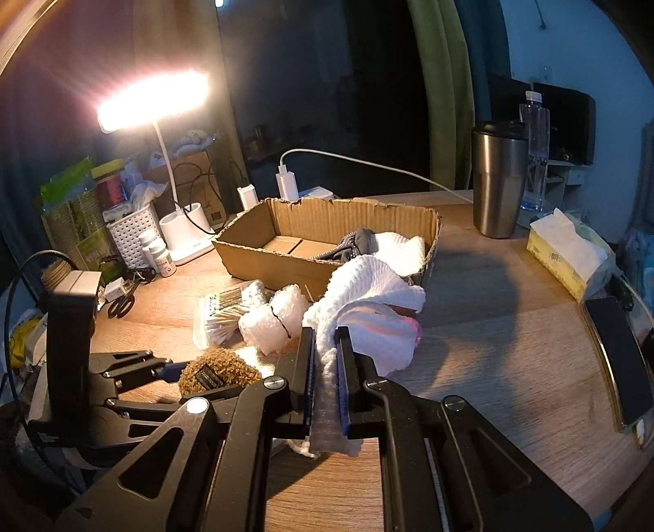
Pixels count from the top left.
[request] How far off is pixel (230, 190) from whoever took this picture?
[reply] Pixel (230, 190) appears at a camera distance of 57.7 centimeters.
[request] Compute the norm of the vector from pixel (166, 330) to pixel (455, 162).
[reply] distance from pixel (166, 330) to pixel (455, 162) is roughly 97.2 centimeters
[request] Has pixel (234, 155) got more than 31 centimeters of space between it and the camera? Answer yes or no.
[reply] Yes.
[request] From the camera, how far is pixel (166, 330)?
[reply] The camera is separated from pixel (166, 330) by 27.3 centimeters.
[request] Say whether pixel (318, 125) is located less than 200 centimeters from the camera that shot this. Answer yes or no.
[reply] Yes.
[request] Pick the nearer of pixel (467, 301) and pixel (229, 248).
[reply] Of pixel (467, 301) and pixel (229, 248), the shallower in depth is pixel (467, 301).
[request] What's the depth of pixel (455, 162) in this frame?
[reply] The distance between the camera and pixel (455, 162) comes out to 77.6 centimeters.
